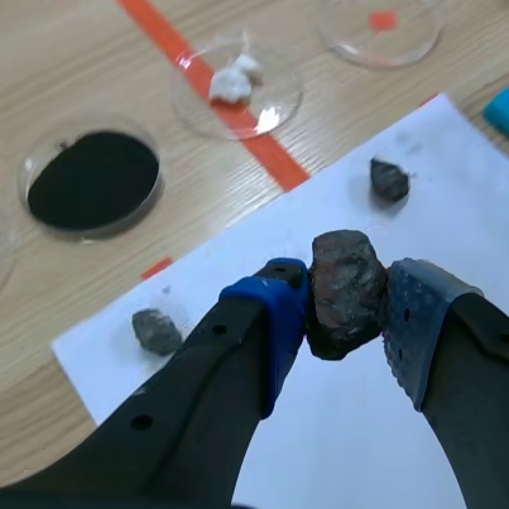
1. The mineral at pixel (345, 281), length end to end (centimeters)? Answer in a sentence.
The physical length of the mineral at pixel (345, 281) comes to roughly 3.8 centimeters.
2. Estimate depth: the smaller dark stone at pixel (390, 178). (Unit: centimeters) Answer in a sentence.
Seen from the camera, the smaller dark stone at pixel (390, 178) lies at a depth of 29.3 centimeters.
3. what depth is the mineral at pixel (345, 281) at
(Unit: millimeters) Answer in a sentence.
From the viewpoint of this photo, the mineral at pixel (345, 281) is 144 millimeters away.
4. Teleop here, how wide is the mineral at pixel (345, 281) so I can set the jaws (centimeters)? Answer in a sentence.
In reality, the mineral at pixel (345, 281) is 2.3 centimeters wide.
